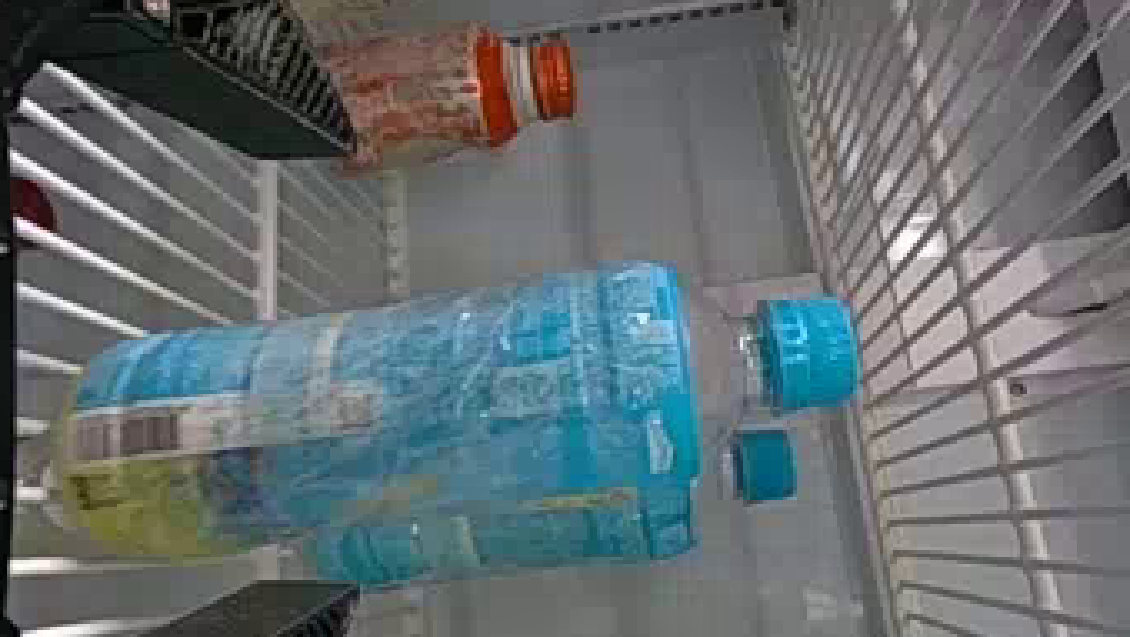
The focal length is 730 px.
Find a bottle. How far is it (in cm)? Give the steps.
Location: (445, 91)
Endpoints: (442, 31), (465, 149)
Size in the image = √((465 − 442)² + (149 − 31)²) = 120 px
Real size ≈ 5.5 cm
Depth = focal length × real size ÷ size in the image = 730 × 5.5 ÷ 120 = 33.5 cm
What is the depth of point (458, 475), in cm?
17.8
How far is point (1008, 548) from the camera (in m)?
0.43
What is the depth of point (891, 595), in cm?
41.0
